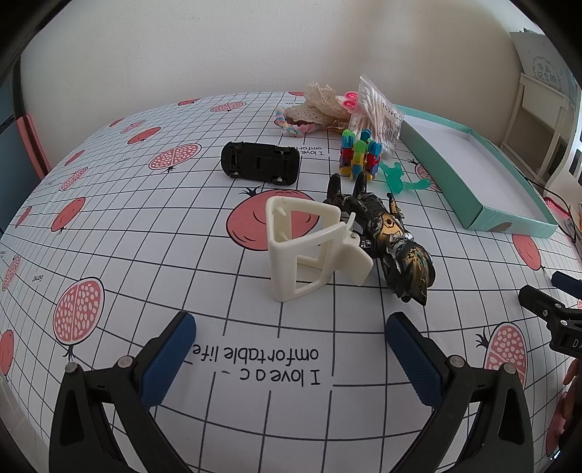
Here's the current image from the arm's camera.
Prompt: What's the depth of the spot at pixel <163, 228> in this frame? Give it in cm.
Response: 16.0

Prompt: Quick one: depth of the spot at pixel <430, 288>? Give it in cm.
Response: 13.3

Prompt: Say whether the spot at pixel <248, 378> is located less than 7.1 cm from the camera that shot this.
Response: No

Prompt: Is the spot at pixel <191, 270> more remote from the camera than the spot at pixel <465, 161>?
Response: No

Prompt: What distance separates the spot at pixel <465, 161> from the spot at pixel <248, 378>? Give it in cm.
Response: 38.9

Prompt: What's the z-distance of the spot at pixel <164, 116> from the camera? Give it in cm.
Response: 37.8

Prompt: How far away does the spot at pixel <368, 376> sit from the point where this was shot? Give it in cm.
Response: 9.6

